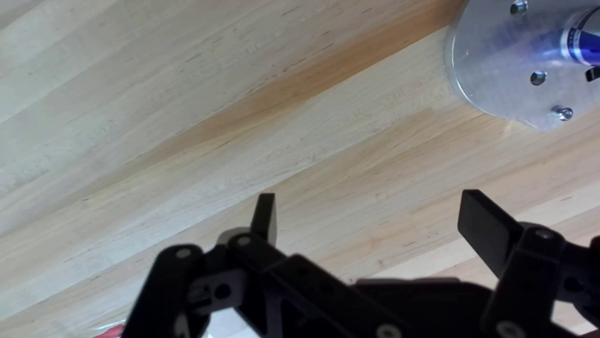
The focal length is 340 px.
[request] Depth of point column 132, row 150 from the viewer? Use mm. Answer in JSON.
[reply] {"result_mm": 370}
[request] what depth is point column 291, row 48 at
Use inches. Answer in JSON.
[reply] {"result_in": 13.2}
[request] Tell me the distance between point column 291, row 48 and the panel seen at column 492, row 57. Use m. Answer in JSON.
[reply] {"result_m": 0.193}
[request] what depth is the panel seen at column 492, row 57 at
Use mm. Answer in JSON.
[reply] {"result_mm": 329}
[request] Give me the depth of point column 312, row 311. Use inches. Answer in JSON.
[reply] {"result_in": 3.2}
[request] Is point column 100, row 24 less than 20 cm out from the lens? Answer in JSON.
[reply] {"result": false}
